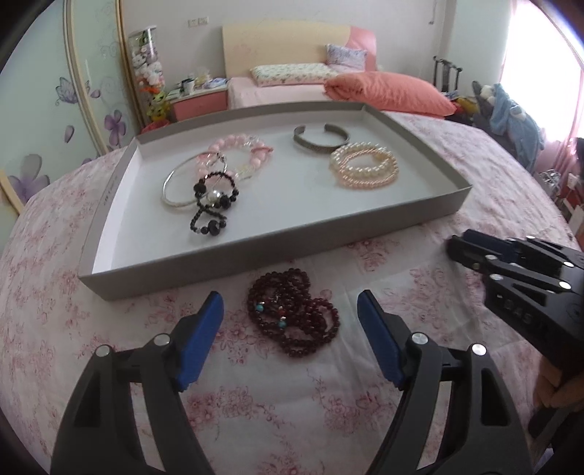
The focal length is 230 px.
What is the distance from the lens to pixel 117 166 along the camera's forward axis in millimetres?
171

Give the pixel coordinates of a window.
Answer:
(544, 69)

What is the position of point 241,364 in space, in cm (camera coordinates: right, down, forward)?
(-2.7, 6.8, 10.6)

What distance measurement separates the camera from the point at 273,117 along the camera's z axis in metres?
0.26

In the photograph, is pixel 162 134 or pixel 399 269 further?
pixel 162 134

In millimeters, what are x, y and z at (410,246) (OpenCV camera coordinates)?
(92, 6, 156)

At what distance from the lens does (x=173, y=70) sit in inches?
52.96

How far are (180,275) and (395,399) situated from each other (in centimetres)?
14.4

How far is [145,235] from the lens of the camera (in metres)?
0.16

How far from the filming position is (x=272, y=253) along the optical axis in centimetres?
13.1

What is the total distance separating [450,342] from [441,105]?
141.2cm

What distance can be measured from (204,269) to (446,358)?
0.424 feet

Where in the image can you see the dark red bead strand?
(292,311)

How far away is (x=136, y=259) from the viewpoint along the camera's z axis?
0.468 feet

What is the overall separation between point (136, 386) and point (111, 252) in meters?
0.11

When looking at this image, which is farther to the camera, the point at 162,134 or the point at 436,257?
the point at 162,134

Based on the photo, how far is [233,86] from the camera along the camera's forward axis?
1392 mm

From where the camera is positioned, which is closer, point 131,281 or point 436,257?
point 131,281

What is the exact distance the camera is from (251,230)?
6.36 inches
